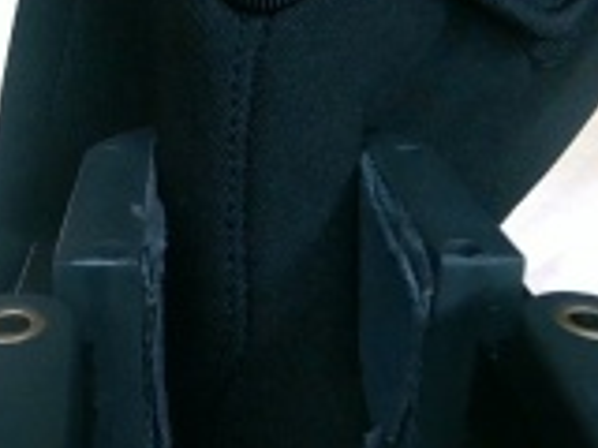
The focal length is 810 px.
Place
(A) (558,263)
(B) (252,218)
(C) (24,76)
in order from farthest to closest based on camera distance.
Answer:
(A) (558,263)
(C) (24,76)
(B) (252,218)

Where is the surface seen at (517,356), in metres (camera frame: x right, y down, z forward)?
(0.020, 0.012, 0.078)

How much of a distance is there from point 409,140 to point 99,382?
0.050 metres

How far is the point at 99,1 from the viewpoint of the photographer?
101mm

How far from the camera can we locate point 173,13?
0.293ft

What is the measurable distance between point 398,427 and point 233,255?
0.086ft

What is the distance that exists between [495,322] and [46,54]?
69mm

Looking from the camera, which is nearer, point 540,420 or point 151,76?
point 540,420

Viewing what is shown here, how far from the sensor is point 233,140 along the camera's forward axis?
9.1 cm

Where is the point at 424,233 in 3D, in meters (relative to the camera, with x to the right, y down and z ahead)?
(0.013, 0.001, 0.086)

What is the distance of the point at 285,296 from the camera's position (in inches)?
3.84

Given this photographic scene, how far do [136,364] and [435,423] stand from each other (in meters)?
0.032

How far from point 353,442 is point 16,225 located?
63 millimetres

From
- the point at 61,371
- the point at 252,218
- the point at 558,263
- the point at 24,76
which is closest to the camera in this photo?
the point at 61,371

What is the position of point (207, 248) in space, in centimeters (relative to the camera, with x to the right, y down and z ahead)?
(-1.1, 0.3, 9.4)

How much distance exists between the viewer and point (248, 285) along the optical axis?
95 mm

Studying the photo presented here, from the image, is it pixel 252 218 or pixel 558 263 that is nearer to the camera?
pixel 252 218

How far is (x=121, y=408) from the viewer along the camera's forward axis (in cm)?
8.3

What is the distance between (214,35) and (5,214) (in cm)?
5.9

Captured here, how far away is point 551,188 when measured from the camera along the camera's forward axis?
33.1cm

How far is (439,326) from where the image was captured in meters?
0.084

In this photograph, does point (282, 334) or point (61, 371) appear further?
point (282, 334)

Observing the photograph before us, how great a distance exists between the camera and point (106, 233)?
83 millimetres
